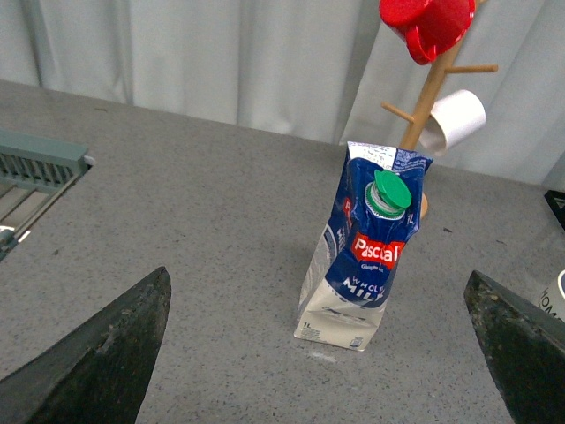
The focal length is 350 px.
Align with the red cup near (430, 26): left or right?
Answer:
right
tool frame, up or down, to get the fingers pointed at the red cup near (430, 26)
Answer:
up
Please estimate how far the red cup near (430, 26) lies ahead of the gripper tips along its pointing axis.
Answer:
12.3 in
